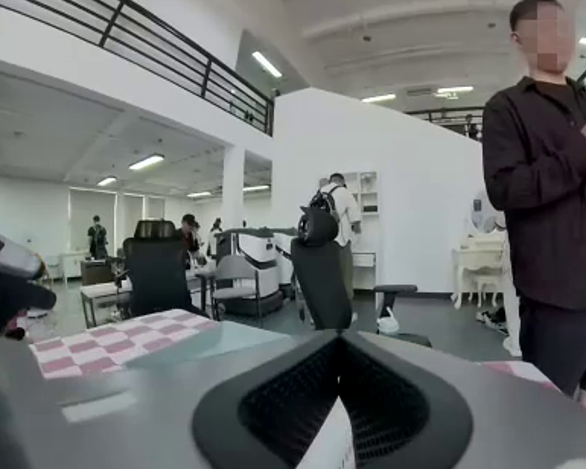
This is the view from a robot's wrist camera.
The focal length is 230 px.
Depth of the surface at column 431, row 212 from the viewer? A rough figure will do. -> 10ft
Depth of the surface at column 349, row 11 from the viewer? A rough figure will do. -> 14ft
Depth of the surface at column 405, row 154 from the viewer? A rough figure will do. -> 10ft
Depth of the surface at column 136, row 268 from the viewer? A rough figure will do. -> 6ft
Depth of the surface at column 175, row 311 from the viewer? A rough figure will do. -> 3ft
